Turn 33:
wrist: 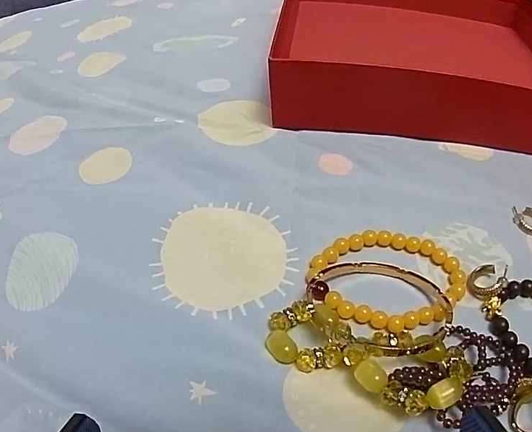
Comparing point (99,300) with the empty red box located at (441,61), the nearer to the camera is point (99,300).
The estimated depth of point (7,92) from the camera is 35 cm.
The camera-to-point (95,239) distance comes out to 22 cm.
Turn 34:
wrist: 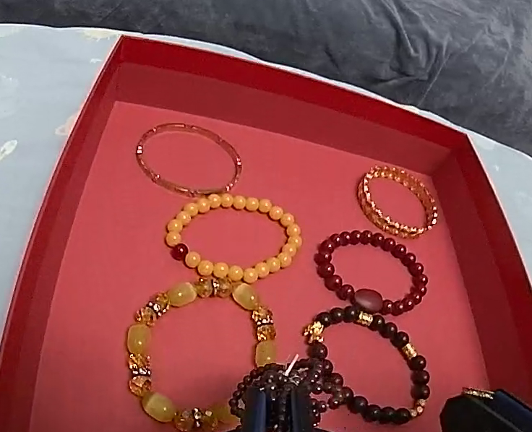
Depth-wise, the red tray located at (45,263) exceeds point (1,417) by 5 cm.
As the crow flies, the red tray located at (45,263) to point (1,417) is 7 cm.
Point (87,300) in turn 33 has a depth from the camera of 19 cm.
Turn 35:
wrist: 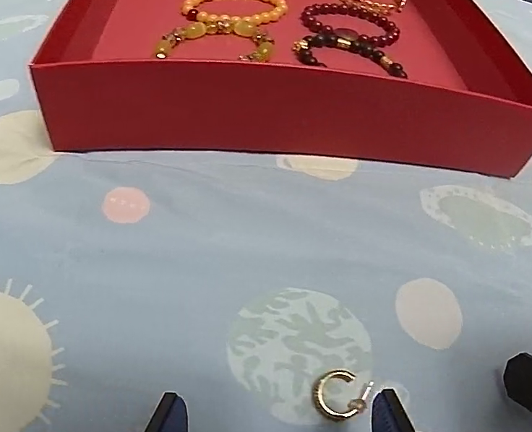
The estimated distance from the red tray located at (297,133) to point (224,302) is 8 cm.
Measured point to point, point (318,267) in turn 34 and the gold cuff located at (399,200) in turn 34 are 10 cm apart.
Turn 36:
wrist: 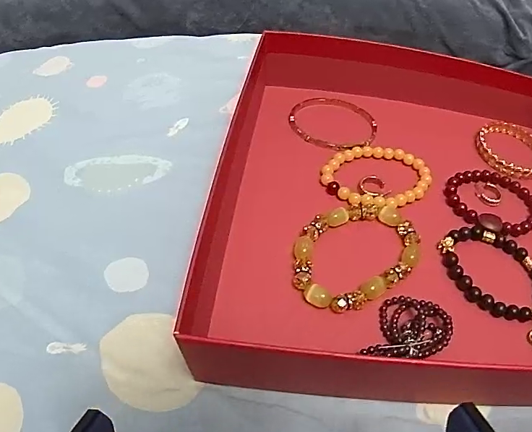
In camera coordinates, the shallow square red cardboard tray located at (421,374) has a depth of 15 cm.
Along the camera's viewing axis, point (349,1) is 72 cm out.
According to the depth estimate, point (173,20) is 75 cm from the camera.
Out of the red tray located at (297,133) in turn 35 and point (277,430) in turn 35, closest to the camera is point (277,430) in turn 35.
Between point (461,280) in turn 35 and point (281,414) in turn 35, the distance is 10 cm.
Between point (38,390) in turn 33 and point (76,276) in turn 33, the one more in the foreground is point (38,390) in turn 33.
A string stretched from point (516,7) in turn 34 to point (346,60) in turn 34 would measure 57 cm.
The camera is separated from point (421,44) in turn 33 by 36 cm.
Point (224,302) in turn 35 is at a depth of 16 cm.
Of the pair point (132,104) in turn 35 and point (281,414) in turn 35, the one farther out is point (132,104) in turn 35.
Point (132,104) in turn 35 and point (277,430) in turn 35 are 13 cm apart.
